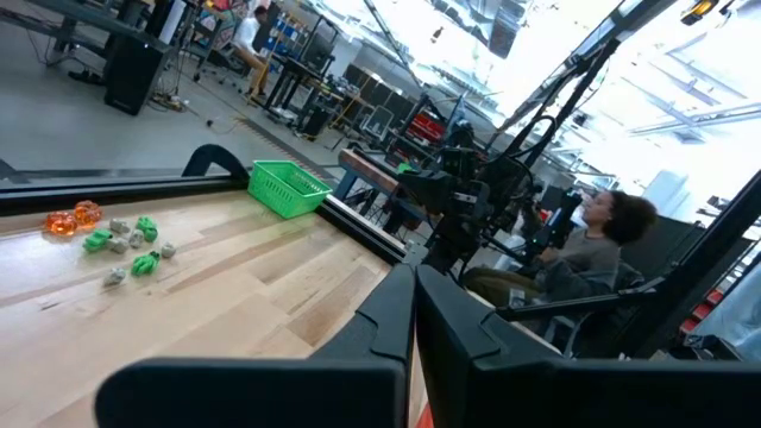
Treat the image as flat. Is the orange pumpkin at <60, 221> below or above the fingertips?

The orange pumpkin at <60, 221> appears above the fingertips in the image.

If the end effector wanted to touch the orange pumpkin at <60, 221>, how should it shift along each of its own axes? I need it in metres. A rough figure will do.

It's 0.30 metres left, 0.07 metres down and 0.23 metres forward in the gripper's frame.

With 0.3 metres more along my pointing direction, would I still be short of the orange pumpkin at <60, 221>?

nope

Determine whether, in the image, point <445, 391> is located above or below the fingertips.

In the image, point <445, 391> is below the fingertips.

